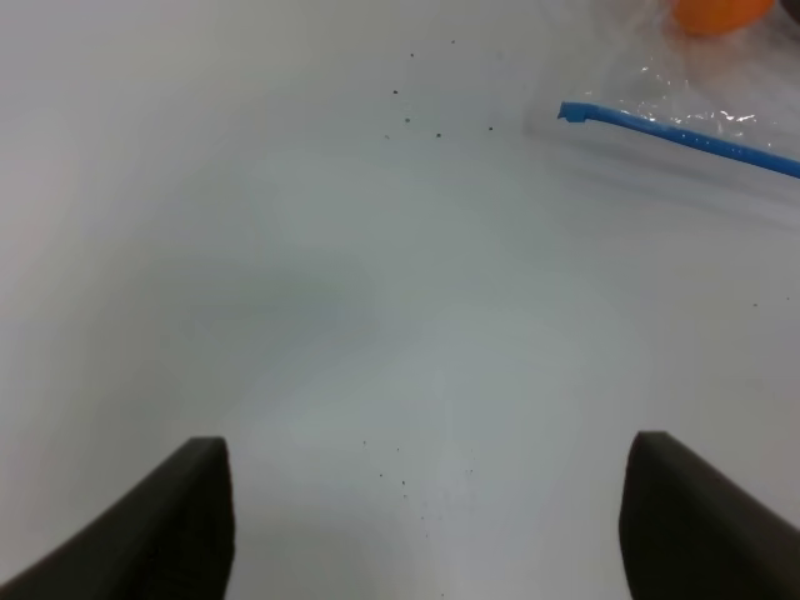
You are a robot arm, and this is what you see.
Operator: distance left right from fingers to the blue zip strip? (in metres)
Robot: 0.104m right
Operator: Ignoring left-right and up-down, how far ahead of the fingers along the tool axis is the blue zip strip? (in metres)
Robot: Approx. 0.390m
